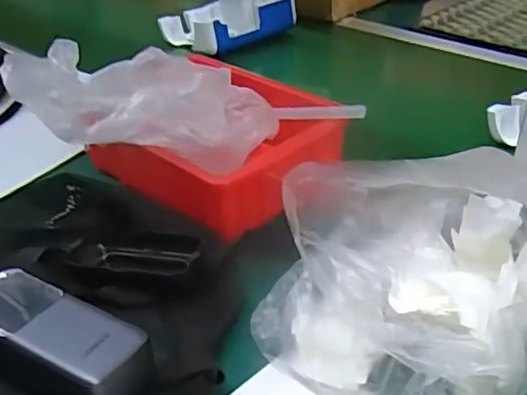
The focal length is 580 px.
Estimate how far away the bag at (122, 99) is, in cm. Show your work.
Opposite edges: (0, 71), (276, 130)
Real size ≈ 22.9 cm
Size in the image = √((276 − 0)² + (130 − 71)²) = 282 px
Depth = focal length × real size ÷ size in the image = 580 × 22.9 ÷ 282 = 47.1 cm
